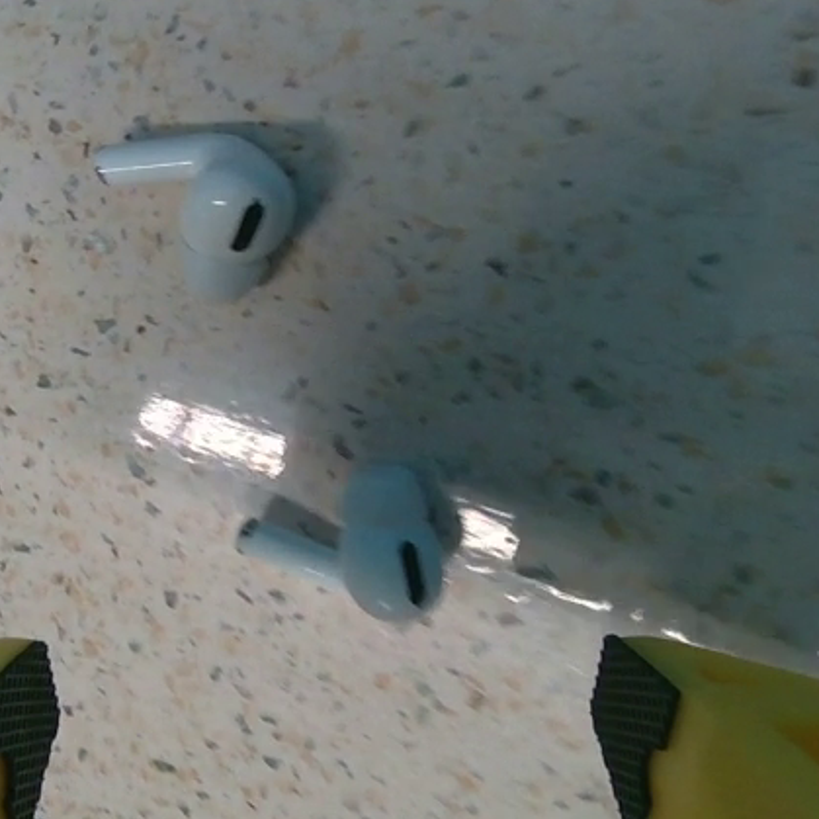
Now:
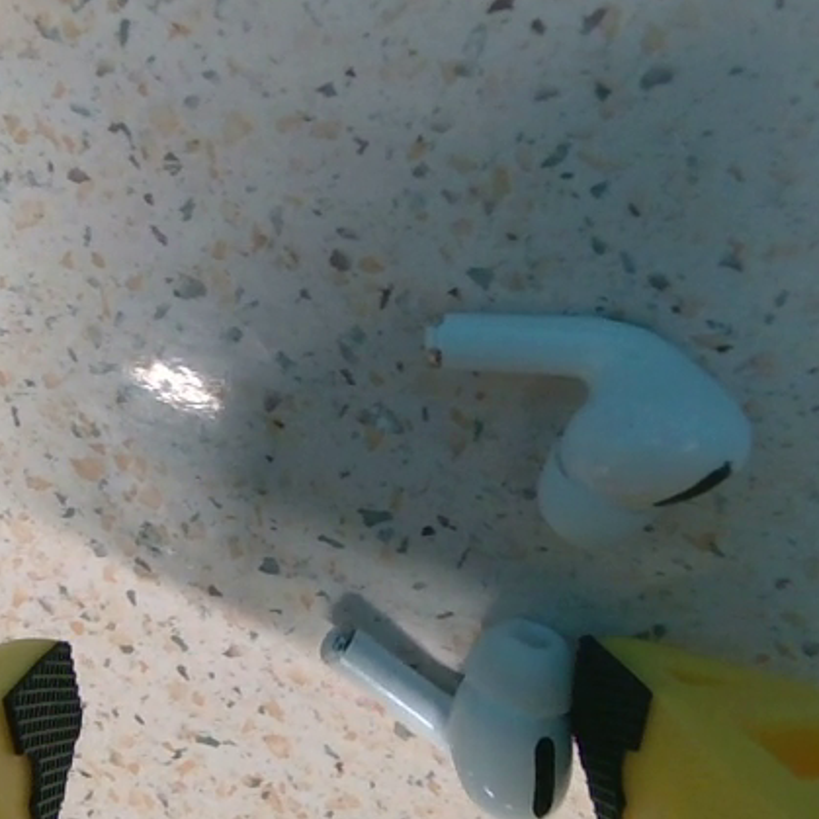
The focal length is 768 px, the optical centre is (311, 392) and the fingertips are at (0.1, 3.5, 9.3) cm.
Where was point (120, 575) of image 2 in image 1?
out of view
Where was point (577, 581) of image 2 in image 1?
[242, 352]
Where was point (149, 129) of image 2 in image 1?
out of view
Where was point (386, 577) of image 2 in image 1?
[119, 374]
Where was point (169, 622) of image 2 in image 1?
out of view
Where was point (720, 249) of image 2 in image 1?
[282, 75]
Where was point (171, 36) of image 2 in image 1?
out of view
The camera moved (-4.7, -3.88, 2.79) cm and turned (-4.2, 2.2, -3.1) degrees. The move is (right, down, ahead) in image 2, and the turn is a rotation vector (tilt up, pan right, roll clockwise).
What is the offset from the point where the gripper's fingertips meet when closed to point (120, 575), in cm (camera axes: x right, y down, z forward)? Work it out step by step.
In image 1: out of view, so can't triangulate
Depth ≈ 11.6 cm
Right of the camera = (x − centre x) × depth ÷ focal length = (120 − 311) × 11.6 ÷ 768 = -2.9 cm
Down from the camera = (y − centre y) × depth ÷ focal length = (575 − 392) × 11.6 ÷ 768 = 2.8 cm
From the fingertips = (right, down, depth) − fingertips = (-2.9, 2.8, 11.6) − (0.1, 3.5, 9.3) = (-3.0, -0.7, 2.3) cm
Between the fingers? no
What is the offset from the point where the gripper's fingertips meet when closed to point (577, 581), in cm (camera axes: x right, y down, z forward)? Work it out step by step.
In image 1: (242, 352)
Lens distortion: small
Without the rotation = (242, 352) rotated by (4.2, -2.2, 3.1) degrees = (215, 290)
Parallax in x = 215 − 577 = -362 px
Pixels from centre = 215 − 311 = -96 px
Depth = (focal length × move right − pixels from centre × move ahead) ÷ parallax = (768 × (-4.7) − (-96) × 2.79) ÷ (-362) = (-3609.6 − (-267.84)) ÷ (-362) = -3341.76 ÷ (-362) = 9.2 cm
Right of the camera = (x − centre x) × depth ÷ focal length = (577 − 311) × 9.2 ÷ 768 = 3.2 cm
Down from the camera = (y − centre y) × depth ÷ focal length = (581 − 392) × 9.2 ÷ 768 = 2.3 cm
From the fingertips = (right, down, depth) − fingertips = (3.2, 2.3, 9.2) − (0.1, 3.5, 9.3) = (3.1, -1.2, -0.1) cm
Between the fingers? maybe
